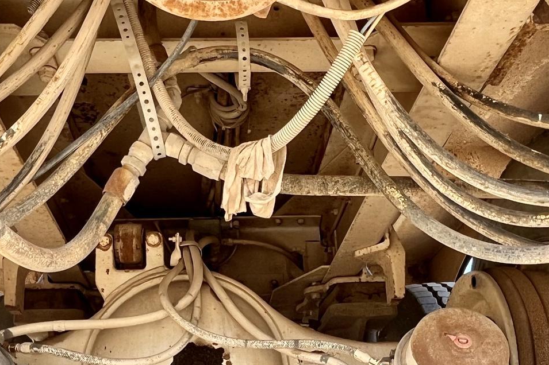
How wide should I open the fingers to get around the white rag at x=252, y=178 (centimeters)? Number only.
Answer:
11.4
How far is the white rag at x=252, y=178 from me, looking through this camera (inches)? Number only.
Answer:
68.3
